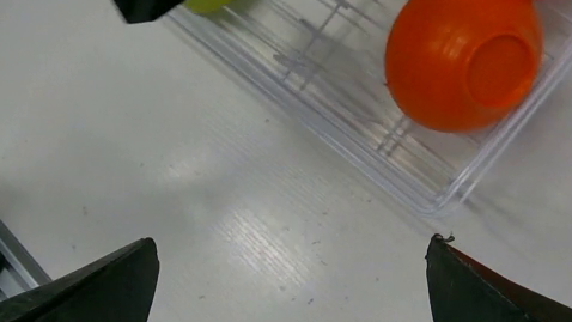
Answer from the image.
Input: Looking at this photo, what's the depth of the orange bowl seen at 462,54, in cm? No need to be exact. Answer in JSON.
Output: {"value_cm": 29}
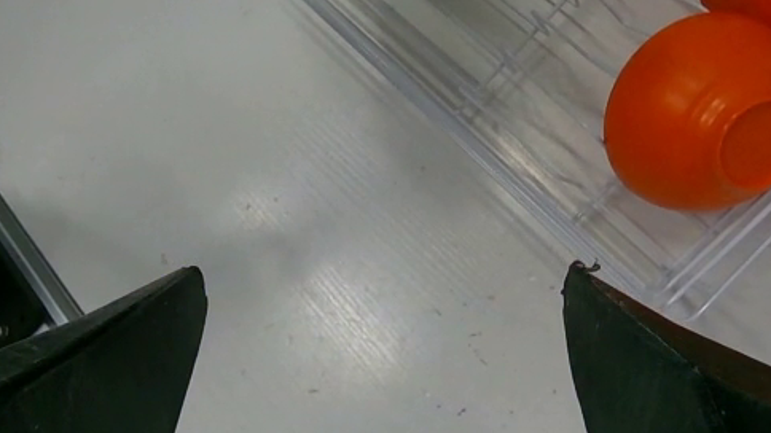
Input: Looking at this photo, what's the depth of the orange bowl seen at 706,121, in cm? No need to be exact. Answer in JSON.
Output: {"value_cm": 30}
